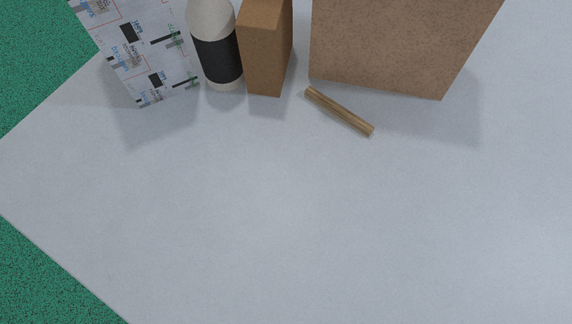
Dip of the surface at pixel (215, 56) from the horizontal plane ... 90°
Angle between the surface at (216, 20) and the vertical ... 23°
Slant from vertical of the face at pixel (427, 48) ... 0°
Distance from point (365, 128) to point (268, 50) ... 13.8 centimeters
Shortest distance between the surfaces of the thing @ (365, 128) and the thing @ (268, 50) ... 2.9 centimeters
